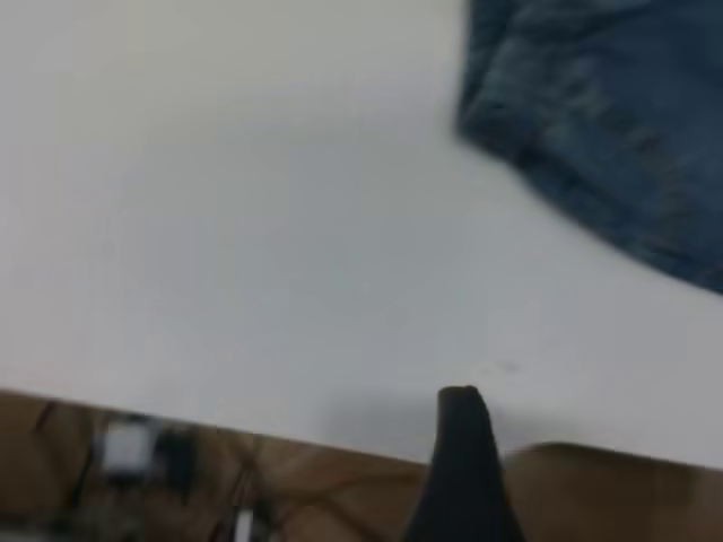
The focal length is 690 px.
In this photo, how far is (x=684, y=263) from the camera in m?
0.381

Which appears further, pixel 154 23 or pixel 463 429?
pixel 154 23

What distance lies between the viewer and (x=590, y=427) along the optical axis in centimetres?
36.5

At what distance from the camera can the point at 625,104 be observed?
388mm

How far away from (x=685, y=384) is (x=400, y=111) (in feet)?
0.745

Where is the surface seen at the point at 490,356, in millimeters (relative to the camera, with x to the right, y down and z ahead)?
(67, 42, 381)

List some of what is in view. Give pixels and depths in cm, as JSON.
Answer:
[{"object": "white table", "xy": [249, 226], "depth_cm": 41.4}, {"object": "pants", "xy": [610, 124], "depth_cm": 38.8}]

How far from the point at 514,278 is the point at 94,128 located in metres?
0.277

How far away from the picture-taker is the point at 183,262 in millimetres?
409

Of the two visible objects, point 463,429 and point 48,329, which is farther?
point 48,329

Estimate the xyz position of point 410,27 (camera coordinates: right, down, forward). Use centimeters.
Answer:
(2.7, -16.2, 44.7)

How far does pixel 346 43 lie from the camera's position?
447 mm

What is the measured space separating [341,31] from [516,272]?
0.195 meters

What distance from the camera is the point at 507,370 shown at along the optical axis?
0.378 meters

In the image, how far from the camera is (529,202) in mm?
408

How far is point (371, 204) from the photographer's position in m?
0.415

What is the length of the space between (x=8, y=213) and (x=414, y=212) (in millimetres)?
247
